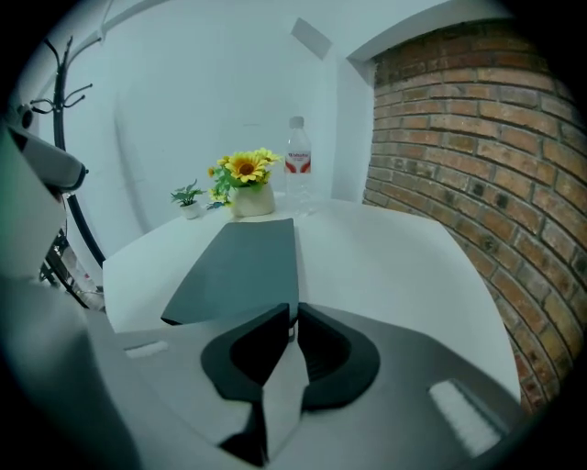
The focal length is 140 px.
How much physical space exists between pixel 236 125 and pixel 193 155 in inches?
10.11

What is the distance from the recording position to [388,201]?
0.549 meters

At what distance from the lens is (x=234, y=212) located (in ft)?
1.141

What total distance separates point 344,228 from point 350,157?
50.7 centimetres

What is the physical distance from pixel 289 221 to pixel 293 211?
0.070m

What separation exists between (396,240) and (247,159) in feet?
1.216

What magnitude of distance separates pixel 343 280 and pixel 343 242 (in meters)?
0.090

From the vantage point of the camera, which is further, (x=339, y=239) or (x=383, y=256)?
(x=339, y=239)

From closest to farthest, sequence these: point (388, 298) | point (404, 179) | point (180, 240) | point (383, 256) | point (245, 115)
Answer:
point (388, 298)
point (383, 256)
point (180, 240)
point (404, 179)
point (245, 115)

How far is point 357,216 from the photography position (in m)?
0.350

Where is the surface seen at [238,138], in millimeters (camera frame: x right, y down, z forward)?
(-268, -468, 572)

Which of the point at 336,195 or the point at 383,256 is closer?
the point at 383,256

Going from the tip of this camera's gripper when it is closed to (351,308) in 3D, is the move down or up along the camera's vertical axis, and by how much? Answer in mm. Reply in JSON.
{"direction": "down", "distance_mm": 31}

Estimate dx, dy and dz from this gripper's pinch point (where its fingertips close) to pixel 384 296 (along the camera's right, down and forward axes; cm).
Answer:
(12.1, 2.6, 4.1)

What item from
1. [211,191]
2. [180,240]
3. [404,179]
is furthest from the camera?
[404,179]

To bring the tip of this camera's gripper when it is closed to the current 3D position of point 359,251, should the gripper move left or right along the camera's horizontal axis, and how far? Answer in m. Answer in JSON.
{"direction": "right", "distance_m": 0.122}

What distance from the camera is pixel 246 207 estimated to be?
33.3 centimetres

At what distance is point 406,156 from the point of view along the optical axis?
0.411 metres

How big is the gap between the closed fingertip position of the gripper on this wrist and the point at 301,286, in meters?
0.064

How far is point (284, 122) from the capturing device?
0.582 meters

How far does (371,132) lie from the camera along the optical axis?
54.3cm

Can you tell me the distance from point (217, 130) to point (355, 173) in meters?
0.720

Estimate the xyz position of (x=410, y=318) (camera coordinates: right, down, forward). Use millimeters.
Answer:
(136, 98, 118)

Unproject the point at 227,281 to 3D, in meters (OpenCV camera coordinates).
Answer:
(-0.078, 0.056, 0.150)

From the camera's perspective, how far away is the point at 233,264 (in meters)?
0.170

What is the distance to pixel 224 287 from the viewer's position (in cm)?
14.4
